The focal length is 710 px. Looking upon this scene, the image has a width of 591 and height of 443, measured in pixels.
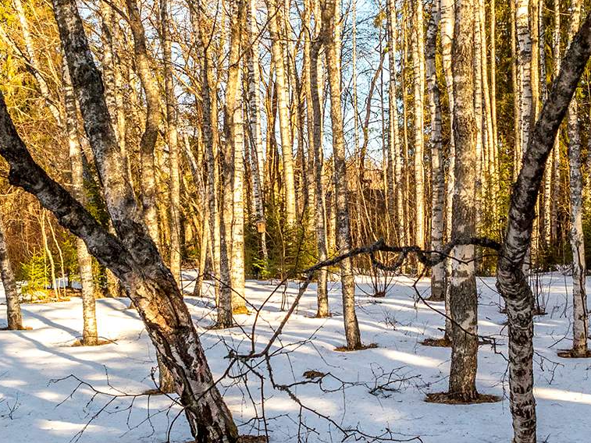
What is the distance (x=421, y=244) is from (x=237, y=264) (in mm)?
8485

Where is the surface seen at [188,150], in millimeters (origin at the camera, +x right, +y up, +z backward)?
(-2439, 1699, -17266)

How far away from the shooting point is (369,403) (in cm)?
696

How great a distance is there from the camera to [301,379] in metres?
8.20

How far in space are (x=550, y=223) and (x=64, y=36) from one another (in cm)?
1726

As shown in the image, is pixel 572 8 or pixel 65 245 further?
pixel 65 245

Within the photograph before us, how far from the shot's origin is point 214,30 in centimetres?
1283

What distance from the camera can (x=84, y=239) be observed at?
17.9 feet

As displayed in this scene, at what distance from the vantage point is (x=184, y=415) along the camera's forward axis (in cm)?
706

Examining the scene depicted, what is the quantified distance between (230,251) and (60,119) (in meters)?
6.45

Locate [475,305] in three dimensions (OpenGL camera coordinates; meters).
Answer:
(1.73, -0.80, -6.66)

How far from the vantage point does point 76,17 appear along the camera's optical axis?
5961 mm

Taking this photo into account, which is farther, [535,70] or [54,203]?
[535,70]

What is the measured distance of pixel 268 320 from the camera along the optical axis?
1228cm

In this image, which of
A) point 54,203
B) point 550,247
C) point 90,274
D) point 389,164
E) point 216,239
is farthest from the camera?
point 389,164

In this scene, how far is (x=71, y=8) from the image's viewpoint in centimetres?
607

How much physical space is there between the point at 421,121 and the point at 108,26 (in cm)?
773

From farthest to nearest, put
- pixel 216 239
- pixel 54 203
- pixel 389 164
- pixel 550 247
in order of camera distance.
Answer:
pixel 389 164, pixel 550 247, pixel 216 239, pixel 54 203

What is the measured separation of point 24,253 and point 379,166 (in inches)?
662

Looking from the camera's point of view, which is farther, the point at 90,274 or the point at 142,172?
the point at 90,274

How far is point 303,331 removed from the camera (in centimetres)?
1154

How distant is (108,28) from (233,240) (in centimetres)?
424

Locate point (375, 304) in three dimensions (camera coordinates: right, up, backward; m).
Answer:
(1.64, -1.65, -14.13)
